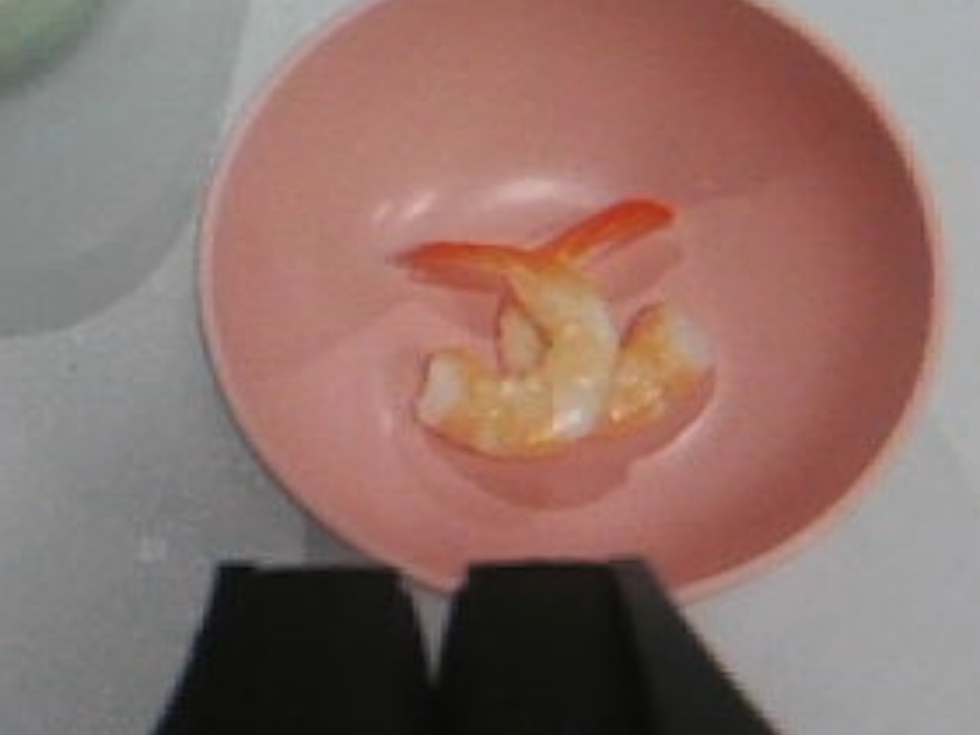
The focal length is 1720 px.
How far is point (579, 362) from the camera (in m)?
0.343
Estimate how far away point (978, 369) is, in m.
0.362
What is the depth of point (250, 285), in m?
0.326
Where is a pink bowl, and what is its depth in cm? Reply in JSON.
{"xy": [495, 96], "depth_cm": 36.2}
